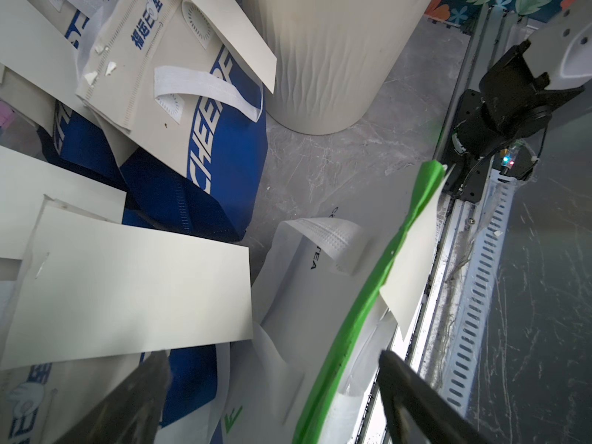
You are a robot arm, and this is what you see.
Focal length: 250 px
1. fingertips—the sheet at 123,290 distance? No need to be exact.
11 cm
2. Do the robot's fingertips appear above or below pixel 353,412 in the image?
above
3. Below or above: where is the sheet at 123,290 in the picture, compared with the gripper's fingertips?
above
